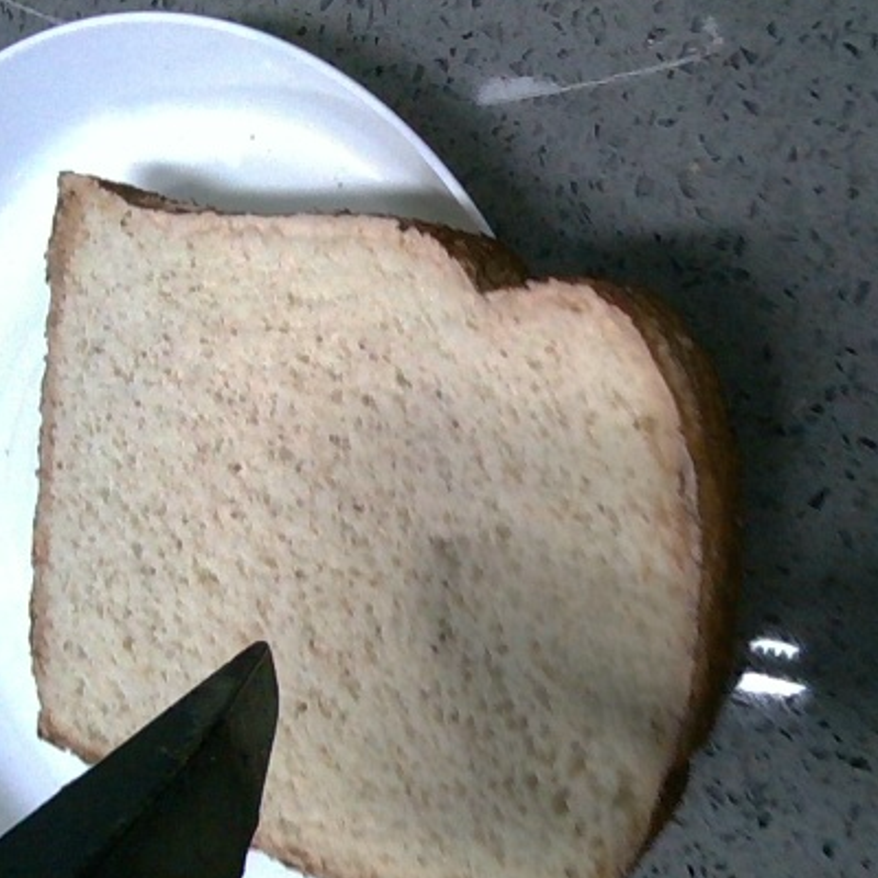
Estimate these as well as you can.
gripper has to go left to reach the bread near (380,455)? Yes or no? yes
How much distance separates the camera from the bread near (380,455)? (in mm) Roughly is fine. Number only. 125
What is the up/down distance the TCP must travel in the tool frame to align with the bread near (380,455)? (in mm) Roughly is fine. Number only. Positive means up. 9
